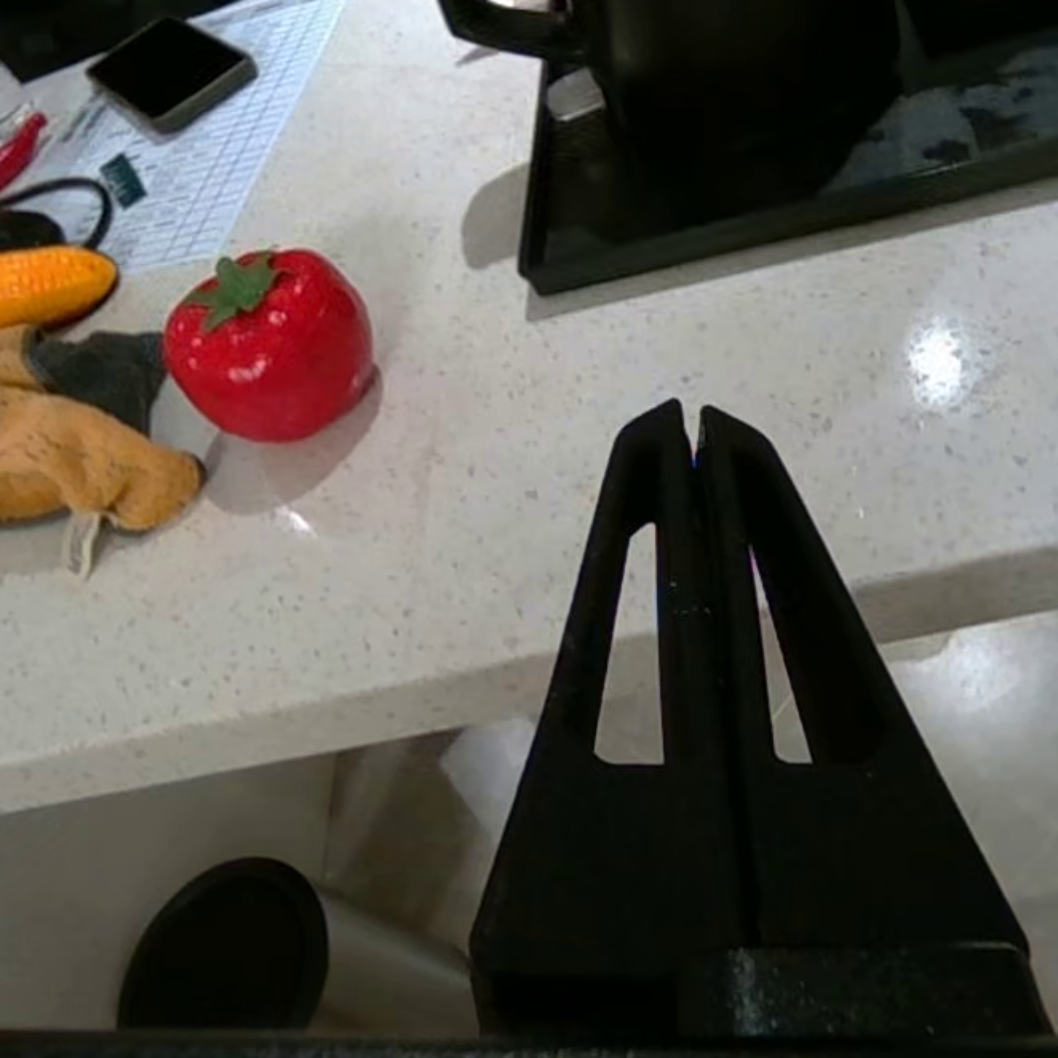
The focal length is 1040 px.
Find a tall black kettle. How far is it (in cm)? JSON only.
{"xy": [724, 21], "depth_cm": 41.3}
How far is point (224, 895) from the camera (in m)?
1.006
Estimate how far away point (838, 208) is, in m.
0.404
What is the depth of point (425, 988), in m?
1.074
